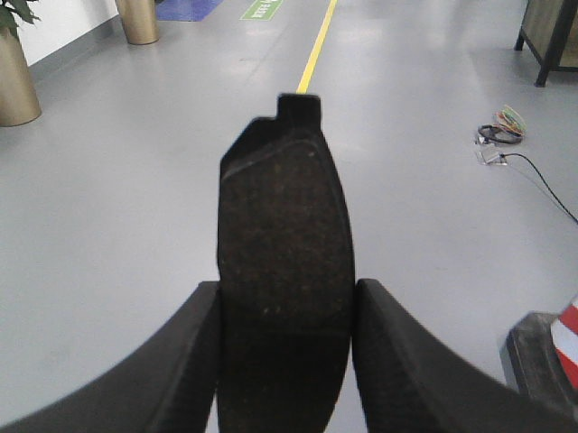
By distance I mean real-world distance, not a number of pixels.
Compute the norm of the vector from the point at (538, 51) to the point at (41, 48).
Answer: 3.01 metres
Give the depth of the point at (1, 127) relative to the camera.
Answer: 2.33 metres
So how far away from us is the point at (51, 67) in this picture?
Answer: 2.88 metres
